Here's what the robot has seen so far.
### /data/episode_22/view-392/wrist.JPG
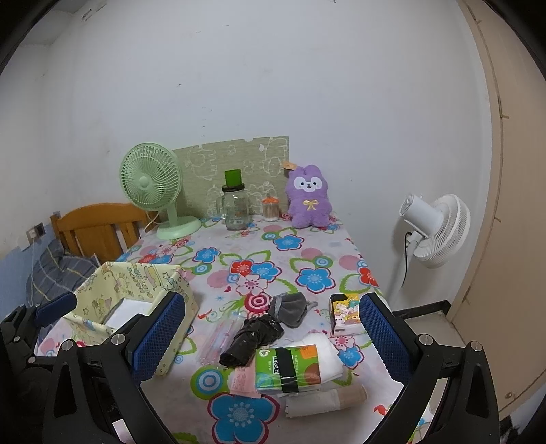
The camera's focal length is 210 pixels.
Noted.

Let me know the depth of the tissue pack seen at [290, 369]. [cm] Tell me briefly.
It's roughly 19.7 cm from the lens.
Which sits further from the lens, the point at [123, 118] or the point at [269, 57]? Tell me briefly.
The point at [123, 118], it's more distant.
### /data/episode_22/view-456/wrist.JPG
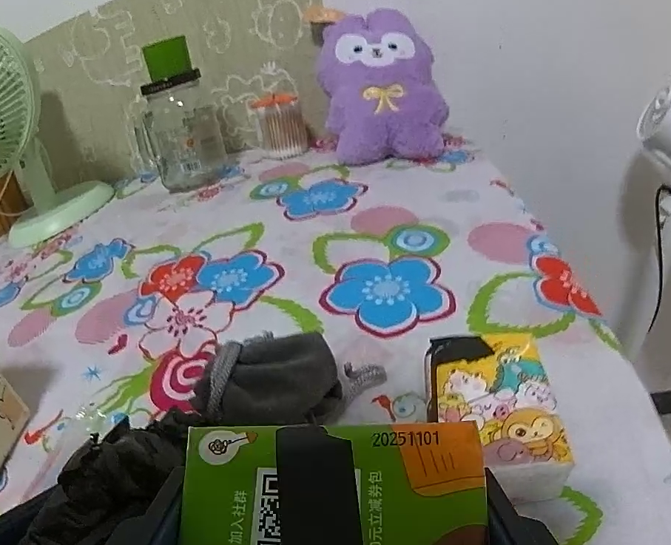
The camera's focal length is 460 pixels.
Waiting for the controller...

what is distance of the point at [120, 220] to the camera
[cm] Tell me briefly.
Around 49.0 cm.
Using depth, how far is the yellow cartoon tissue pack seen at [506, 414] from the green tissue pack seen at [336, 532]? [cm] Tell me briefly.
They're about 9.3 cm apart.
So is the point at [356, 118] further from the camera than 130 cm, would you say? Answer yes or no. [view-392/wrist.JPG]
no
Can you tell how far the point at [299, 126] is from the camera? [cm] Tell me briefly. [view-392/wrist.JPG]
I'd say 65.3 cm.
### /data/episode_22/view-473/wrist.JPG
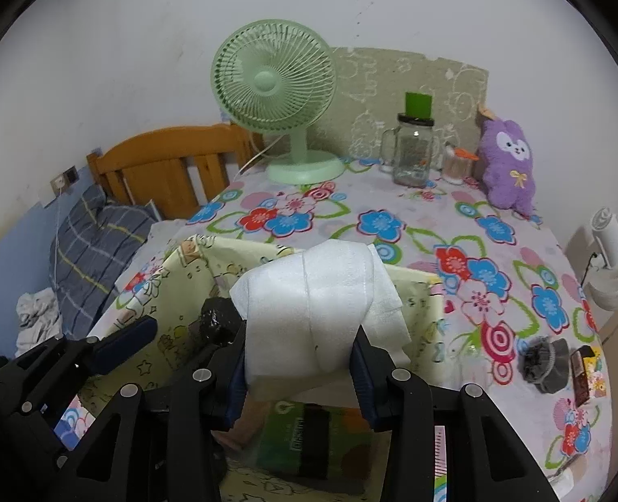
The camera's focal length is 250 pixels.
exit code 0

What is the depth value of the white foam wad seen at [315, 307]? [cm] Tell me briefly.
Depth: 10.3 cm.
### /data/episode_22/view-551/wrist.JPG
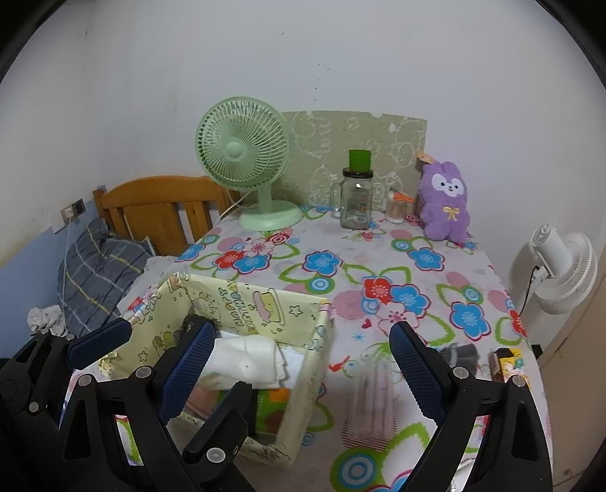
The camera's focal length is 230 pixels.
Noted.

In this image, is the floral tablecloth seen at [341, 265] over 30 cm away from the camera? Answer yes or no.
yes
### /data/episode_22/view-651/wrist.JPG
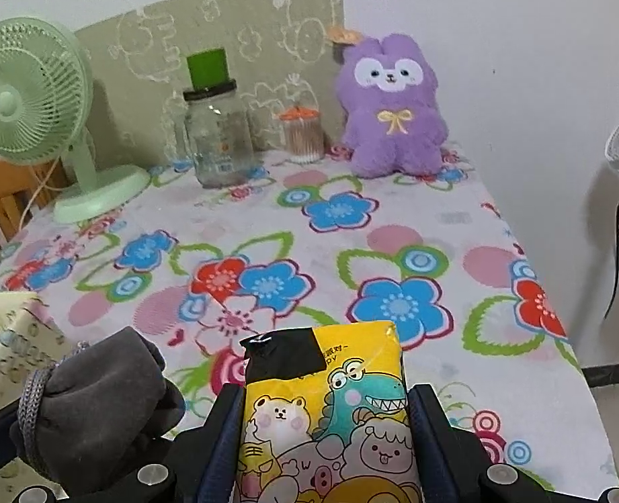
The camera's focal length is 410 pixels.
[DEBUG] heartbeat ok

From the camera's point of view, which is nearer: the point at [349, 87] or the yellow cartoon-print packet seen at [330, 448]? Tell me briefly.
The yellow cartoon-print packet seen at [330, 448] is nearer.
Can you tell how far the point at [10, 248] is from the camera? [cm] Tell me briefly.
Around 52.8 cm.
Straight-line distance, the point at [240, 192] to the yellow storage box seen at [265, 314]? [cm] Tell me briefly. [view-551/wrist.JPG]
I get 59.0 cm.
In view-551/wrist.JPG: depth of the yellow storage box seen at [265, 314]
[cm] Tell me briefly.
Roughly 24.8 cm.
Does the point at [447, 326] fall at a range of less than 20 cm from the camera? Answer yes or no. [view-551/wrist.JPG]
no
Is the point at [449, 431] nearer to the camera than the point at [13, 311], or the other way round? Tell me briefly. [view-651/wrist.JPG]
The closer one is the point at [449, 431].
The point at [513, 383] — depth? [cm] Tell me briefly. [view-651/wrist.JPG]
The point at [513, 383] sits about 23.6 cm away.
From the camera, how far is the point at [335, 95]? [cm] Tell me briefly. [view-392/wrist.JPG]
I'd say 59.5 cm.
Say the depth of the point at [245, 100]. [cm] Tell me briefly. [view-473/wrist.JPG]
Depth: 35.0 cm.
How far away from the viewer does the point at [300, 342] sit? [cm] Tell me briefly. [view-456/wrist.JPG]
Maybe 19.0 cm.
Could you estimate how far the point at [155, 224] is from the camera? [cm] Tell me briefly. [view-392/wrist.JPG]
Around 79.6 cm.
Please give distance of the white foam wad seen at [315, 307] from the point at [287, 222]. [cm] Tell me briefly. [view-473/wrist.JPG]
About 28.7 cm, straight-line.
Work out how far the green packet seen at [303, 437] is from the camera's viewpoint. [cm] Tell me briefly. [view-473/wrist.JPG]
Estimated at 12.7 cm.
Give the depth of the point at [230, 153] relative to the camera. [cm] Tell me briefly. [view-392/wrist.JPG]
It's about 70.6 cm away.
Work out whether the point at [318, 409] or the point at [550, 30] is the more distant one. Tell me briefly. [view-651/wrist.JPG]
It's the point at [550, 30].
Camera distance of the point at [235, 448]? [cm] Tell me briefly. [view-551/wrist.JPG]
Looks like 6.9 cm.
